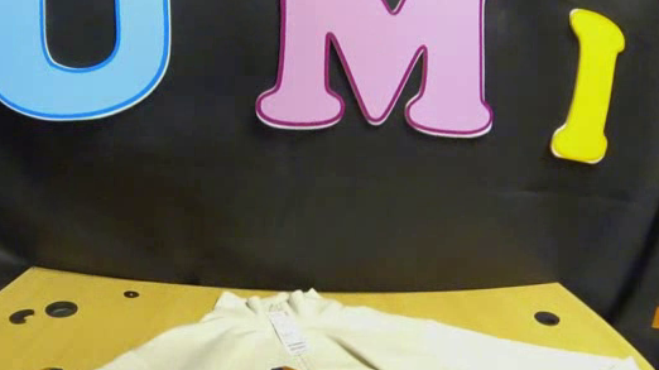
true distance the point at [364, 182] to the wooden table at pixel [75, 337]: 18.3 inches
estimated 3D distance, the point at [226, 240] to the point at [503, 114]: 17.8 inches
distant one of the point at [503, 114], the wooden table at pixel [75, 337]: the point at [503, 114]
